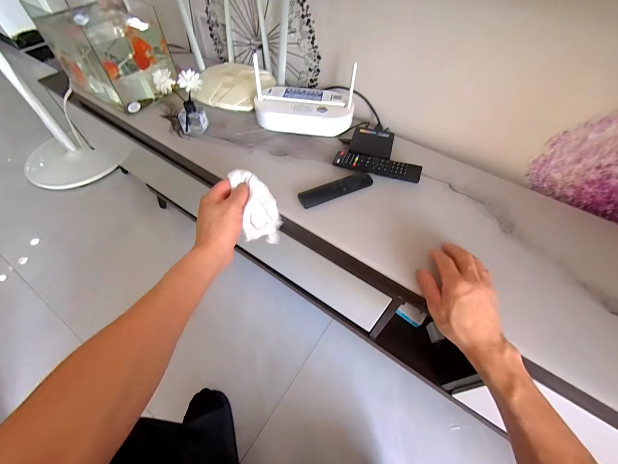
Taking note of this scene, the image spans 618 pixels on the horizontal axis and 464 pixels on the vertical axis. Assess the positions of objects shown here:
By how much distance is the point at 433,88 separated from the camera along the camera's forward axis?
608mm

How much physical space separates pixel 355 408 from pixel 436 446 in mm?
211

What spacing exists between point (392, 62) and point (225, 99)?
393 mm

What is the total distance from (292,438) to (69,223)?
1.167 meters

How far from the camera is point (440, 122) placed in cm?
62.9

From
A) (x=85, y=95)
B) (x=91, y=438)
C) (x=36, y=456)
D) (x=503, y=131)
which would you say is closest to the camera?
(x=36, y=456)

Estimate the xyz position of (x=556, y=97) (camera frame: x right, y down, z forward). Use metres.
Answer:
(0.426, -0.231, 0.474)

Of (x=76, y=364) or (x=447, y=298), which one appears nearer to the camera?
(x=76, y=364)

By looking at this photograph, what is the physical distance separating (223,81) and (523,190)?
0.714 meters

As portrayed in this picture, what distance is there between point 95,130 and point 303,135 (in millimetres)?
1044

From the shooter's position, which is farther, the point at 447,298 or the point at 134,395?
the point at 447,298

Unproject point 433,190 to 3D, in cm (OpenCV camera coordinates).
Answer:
(23.9, -8.0, 53.2)

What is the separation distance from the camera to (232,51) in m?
0.753

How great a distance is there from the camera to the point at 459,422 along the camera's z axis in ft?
2.269

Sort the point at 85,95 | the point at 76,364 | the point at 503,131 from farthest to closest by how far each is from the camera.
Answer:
the point at 85,95 > the point at 503,131 > the point at 76,364

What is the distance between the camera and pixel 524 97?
511mm

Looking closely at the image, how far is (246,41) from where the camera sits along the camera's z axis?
74.6 cm

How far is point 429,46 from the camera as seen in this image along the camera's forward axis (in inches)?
22.58

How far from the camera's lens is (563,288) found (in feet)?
1.418

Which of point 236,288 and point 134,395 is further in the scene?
point 236,288

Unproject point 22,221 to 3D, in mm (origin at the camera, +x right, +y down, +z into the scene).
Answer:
(-1064, -38, 1026)

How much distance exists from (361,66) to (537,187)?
1.511ft

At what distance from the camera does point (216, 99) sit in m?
0.660
